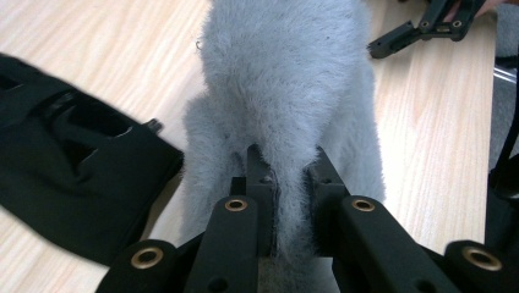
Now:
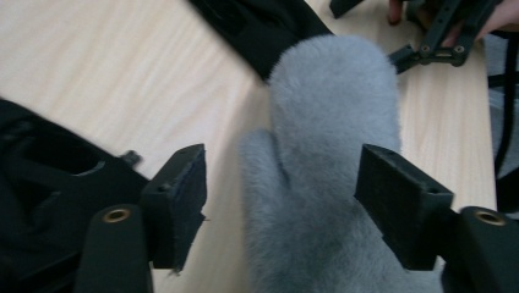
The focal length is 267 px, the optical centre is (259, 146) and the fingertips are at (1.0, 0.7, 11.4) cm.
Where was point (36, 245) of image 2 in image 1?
[82, 191]
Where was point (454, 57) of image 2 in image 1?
[452, 32]
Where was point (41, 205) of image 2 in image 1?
[84, 161]
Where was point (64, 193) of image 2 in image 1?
[101, 151]
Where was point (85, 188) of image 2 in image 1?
[117, 148]
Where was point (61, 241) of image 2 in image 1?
[101, 189]
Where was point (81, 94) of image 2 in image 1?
[110, 70]
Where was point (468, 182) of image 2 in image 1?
[462, 152]
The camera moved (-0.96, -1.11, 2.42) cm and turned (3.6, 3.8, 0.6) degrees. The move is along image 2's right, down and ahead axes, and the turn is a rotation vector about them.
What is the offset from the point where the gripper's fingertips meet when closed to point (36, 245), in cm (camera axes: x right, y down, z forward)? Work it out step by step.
Match in image 1: (82, 191)
Lens distortion: small
With the camera's turn undone = (82, 191) rotated by (-3.6, -3.8, -0.6) degrees = (53, 213)
Parallax in y = 213 - 245 = -32 px
Pixels from centre = 213 - 146 = 67 px
Depth = (focal length * move down - pixels from centre * move ahead) / parallax = (267 * (-1.11) - 67 * 2.42) / (-32) = (-296.37 - 162.14) / (-32) = -458.51 / (-32) = 14.3 cm
Right of the camera: about -12.1 cm
Down from the camera: about 5.4 cm
Offset = (right, down, depth) - fingertips = (-12.1, 5.4, 14.3) - (1.0, 0.7, 11.4) = (-13.1, 4.7, 2.9) cm
Between the fingers? no
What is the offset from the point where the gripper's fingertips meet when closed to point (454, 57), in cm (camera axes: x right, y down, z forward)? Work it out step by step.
Match in image 1: (452, 32)
Lens distortion: small
With the camera's turn undone = (452, 32) rotated by (-3.6, -3.8, -0.6) degrees = (421, 54)
Parallax in x = 421 - 454 = -33 px
Pixels from centre = 421 - 259 = 162 px
Depth = (focal length * move right - pixels from centre * move ahead) / parallax = (267 * (-0.96) - 162 * 2.42) / (-33) = (-256.32 - 392.04) / (-33) = -648.36 / (-33) = 19.6 cm
Right of the camera: about 14.5 cm
Down from the camera: about -6.6 cm
Offset = (right, down, depth) - fingertips = (14.5, -6.6, 19.6) - (1.0, 0.7, 11.4) = (13.5, -7.3, 8.2) cm
Between the fingers? no
